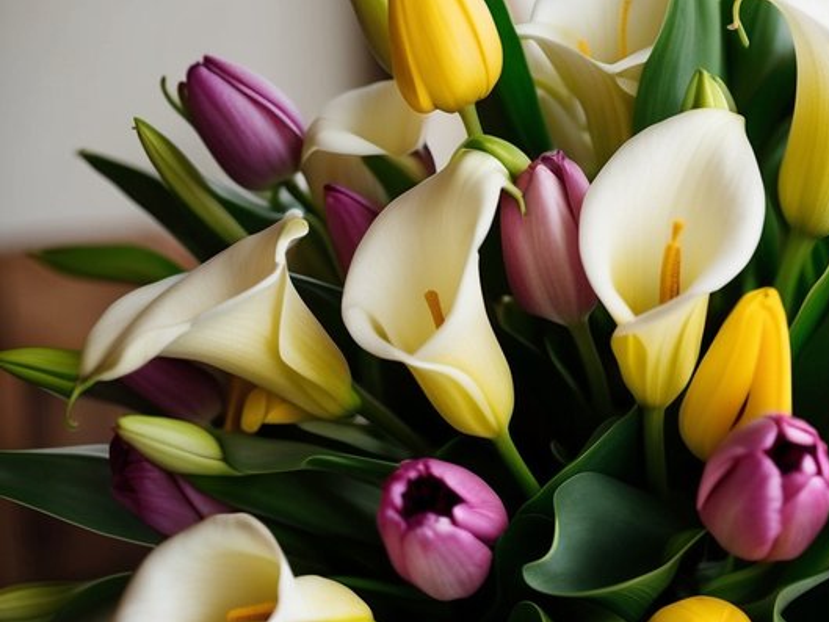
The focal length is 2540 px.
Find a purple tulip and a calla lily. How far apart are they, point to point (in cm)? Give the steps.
Purple tulip: at (547, 240), depth: about 68.2 cm
Calla lily: at (669, 240), depth: about 69.4 cm
Offset in the image plane: about 3.3 cm
Depth offset = 69.4 - 68.2 = 1.2 cm
Distance = sqrt(offset in the image plane^2 + depth offset^2) = sqrt(3.3^2 + 1.2^2) = 3.5 cm
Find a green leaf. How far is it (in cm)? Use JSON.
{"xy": [502, 18], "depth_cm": 74.8}
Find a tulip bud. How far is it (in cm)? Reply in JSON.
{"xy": [434, 18], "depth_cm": 69.8}
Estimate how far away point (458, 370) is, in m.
0.66
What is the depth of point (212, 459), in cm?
70.2
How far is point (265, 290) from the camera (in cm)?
67.4
